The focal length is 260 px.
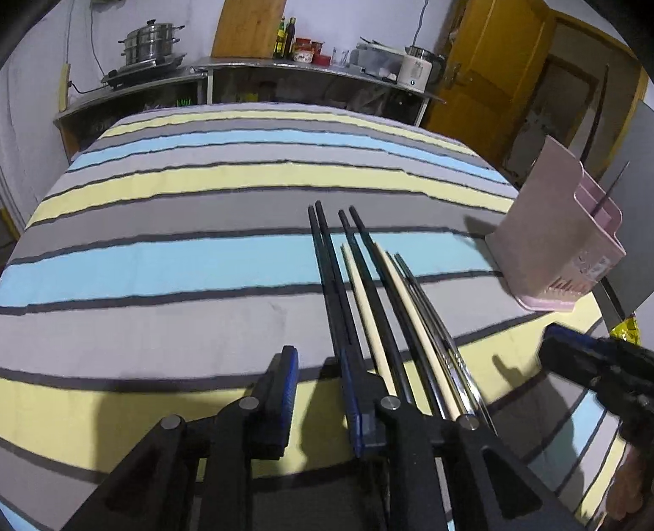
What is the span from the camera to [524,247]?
19.3 cm

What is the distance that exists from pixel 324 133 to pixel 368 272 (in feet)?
0.798

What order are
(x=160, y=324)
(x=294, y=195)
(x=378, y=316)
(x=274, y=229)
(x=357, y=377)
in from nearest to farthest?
(x=357, y=377)
(x=160, y=324)
(x=378, y=316)
(x=274, y=229)
(x=294, y=195)

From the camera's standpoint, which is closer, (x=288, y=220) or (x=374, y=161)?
(x=288, y=220)

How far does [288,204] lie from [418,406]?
0.170 metres

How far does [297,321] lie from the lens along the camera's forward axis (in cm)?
13.9

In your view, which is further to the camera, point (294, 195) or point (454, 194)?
point (454, 194)

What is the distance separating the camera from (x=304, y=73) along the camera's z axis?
110.6cm

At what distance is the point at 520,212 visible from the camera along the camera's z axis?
7.83 inches

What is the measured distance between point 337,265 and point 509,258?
17.9 cm

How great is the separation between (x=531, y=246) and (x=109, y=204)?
38.0 cm

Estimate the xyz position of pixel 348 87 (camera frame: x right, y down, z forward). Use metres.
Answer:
(0.125, -1.007, 1.212)

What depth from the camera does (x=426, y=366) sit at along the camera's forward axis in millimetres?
134

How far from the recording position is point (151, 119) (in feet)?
0.995

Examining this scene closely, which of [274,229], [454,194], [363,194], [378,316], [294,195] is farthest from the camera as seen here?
[454,194]

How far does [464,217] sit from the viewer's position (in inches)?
10.23

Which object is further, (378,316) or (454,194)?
(454,194)

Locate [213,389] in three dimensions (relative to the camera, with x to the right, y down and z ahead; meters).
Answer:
(-0.054, 0.058, 0.105)

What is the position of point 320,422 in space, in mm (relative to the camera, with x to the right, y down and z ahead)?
(-3, 73, 106)

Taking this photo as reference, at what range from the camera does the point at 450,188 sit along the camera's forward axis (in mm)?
303

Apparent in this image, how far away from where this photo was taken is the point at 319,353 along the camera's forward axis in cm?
13.0

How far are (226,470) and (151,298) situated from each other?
0.383 ft

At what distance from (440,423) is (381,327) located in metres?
0.084
